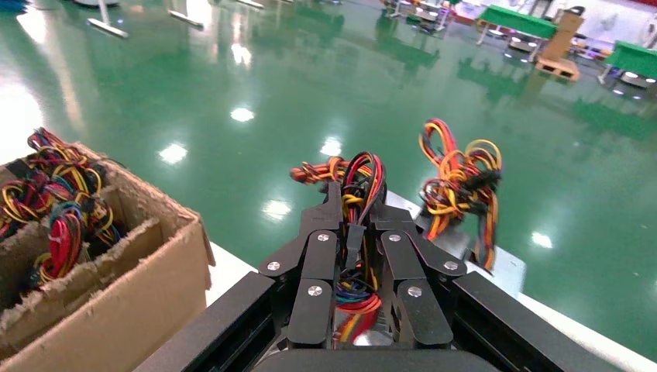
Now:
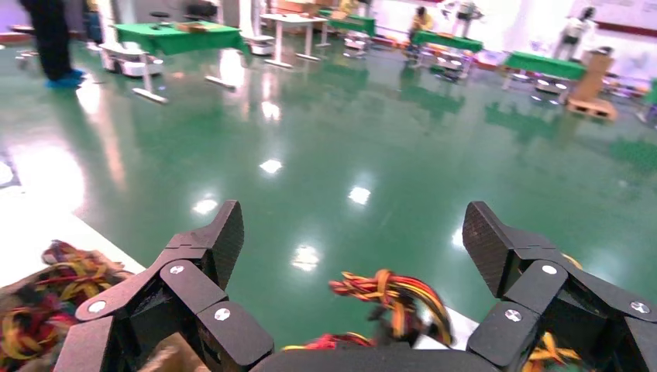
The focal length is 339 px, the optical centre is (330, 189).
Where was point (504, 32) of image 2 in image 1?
out of view
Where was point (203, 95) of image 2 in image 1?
[167, 32]
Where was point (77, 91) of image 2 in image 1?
[19, 17]
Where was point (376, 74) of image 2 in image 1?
[352, 21]
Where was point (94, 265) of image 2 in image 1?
[76, 154]
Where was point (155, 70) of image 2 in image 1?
[112, 1]
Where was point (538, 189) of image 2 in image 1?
[499, 142]
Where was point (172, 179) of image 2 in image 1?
[138, 117]
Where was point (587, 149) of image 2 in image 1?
[548, 107]
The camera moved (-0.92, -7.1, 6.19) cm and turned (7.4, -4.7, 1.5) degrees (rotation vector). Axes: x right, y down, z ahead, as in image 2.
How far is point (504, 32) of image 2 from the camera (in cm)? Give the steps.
In image 1: out of view, so can't triangulate
Estimated depth ~ 498.4 cm
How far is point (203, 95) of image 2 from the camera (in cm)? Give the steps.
In image 1: (167, 32)
Lens distortion: small
Corrected for the turn = (167, 32) rotated by (-7.4, 4.7, -1.5) degrees = (204, 90)
Disparity in y = 90 - 95 = -5 px, too small to triangulate
Estimated depth ~ 328.3 cm
